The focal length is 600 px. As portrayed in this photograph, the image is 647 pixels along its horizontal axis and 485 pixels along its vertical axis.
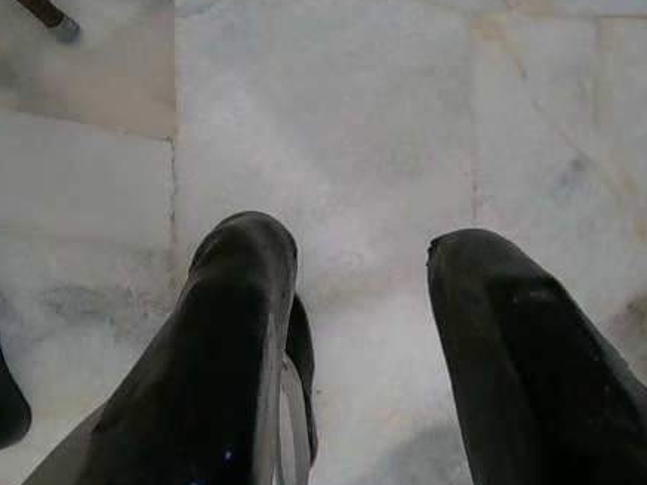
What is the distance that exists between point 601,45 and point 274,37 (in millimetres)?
358

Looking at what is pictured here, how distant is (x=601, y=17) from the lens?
620 mm

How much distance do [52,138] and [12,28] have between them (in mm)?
118

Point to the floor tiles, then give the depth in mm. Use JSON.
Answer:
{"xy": [579, 55], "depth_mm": 620}

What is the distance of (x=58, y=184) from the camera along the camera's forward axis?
1.964ft

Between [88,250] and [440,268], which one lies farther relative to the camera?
[88,250]

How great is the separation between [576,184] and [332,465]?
1.306ft

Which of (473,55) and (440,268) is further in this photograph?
(473,55)

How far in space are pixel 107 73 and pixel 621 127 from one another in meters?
0.55

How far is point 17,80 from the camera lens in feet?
1.94

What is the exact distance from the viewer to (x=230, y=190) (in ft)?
2.01

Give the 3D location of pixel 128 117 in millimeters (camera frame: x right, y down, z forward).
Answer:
(-198, -127, 595)

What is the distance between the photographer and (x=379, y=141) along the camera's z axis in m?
0.62

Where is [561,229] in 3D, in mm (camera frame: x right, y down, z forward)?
(259, -14, 631)

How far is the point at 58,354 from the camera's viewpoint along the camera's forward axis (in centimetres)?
60.4

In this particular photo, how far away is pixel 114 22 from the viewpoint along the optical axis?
59.3cm

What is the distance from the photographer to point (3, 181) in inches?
23.43
